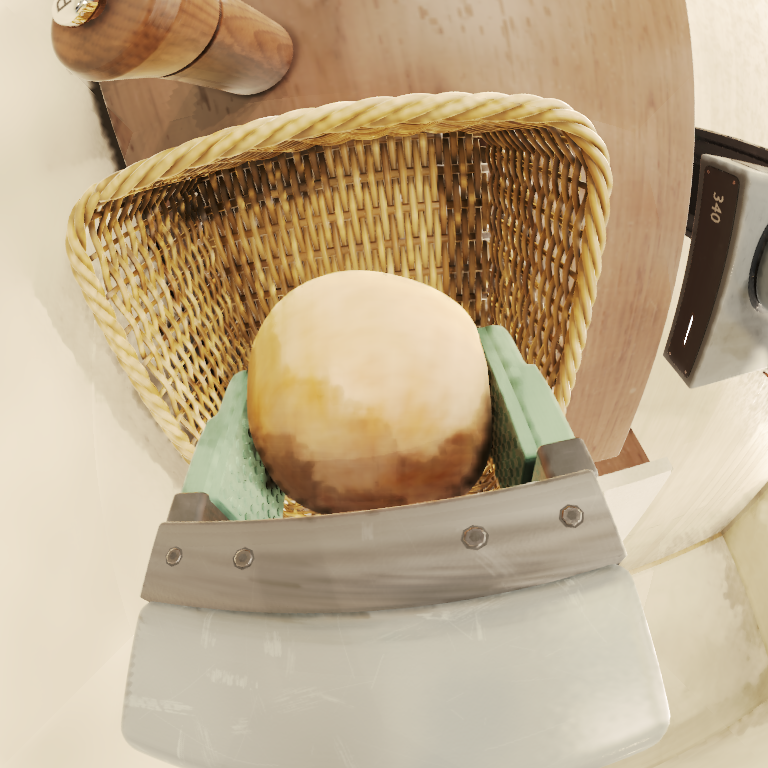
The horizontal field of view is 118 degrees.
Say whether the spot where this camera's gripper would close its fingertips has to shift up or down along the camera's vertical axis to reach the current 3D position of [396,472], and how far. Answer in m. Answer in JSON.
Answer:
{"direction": "down", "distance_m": 0.020}

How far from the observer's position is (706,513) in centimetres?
316.7

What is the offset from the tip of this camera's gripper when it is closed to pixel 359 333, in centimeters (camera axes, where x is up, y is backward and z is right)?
(1.4, 4.7, -0.2)

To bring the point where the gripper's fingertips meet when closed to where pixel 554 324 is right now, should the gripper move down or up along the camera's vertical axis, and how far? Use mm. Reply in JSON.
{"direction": "up", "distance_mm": 35}

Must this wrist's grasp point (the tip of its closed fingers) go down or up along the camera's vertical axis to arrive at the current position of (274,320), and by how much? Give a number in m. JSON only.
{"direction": "up", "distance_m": 0.019}

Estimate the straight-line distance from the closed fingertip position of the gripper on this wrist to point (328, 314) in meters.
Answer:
0.048

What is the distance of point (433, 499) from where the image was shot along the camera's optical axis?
0.099 m

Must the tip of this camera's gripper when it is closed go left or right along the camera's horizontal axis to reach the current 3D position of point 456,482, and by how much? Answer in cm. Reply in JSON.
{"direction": "right", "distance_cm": 2.4}

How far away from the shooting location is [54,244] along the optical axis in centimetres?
15.1

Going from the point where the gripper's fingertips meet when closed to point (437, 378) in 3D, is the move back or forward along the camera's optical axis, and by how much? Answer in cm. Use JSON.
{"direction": "back", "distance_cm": 4.6}

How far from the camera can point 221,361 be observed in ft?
0.862

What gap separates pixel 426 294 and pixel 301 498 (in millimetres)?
67

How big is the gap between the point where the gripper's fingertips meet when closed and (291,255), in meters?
0.173

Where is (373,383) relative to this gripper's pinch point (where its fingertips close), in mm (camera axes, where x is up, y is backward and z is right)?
(2, 49, 2)

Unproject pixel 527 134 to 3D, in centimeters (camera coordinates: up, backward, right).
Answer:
(12.2, -14.5, 7.0)

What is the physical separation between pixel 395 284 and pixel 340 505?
6.1 cm

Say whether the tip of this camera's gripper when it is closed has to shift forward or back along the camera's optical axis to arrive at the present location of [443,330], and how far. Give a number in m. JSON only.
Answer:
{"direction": "back", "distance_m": 0.042}

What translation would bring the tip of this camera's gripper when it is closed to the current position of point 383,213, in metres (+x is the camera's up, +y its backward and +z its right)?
(0.120, -0.108, 0.003)

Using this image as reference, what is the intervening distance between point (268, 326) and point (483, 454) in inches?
2.75

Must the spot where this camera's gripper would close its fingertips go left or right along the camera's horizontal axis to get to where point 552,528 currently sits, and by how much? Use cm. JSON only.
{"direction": "right", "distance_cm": 3.3}
